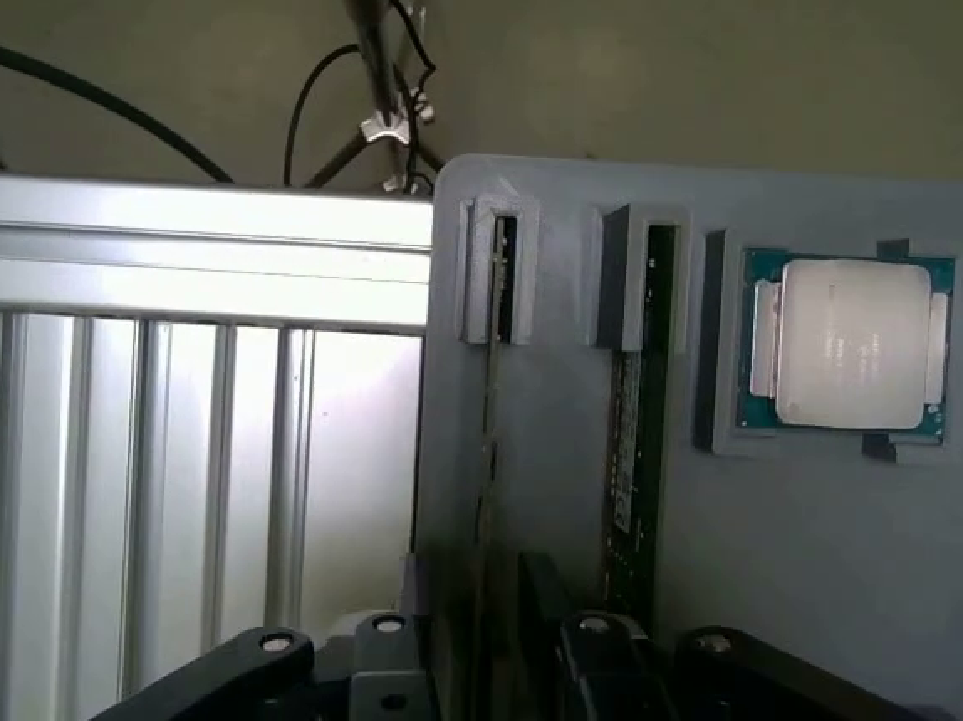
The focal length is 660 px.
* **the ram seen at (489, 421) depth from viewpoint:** 17.4cm
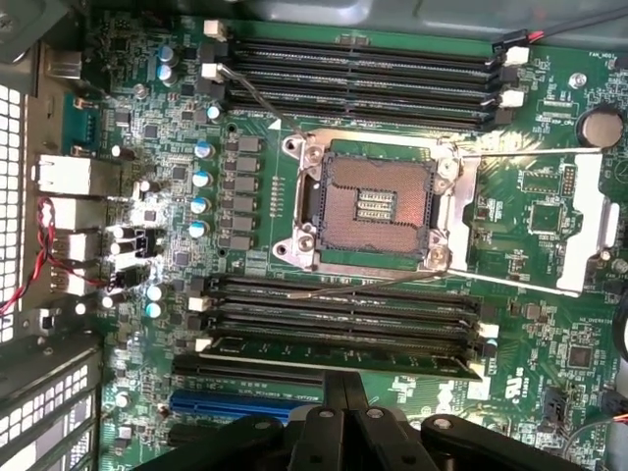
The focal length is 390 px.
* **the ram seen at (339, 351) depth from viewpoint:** 20.2cm
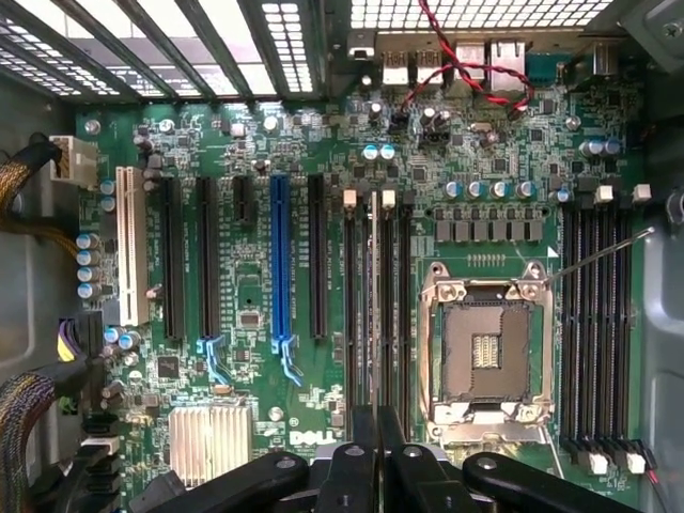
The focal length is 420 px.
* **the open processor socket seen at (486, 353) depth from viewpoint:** 24.1cm
